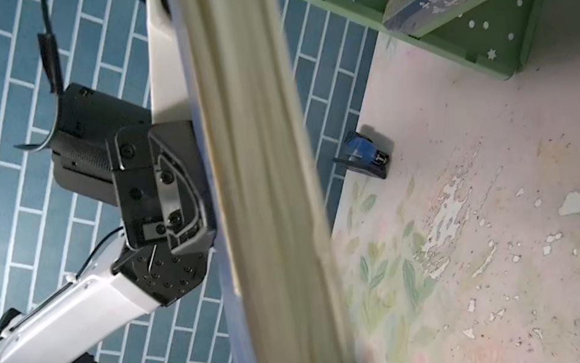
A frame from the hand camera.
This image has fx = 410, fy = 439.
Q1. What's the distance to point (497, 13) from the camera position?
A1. 40 centimeters

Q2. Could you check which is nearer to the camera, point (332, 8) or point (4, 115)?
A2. Point (332, 8)

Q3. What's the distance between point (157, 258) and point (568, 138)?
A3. 34 centimeters

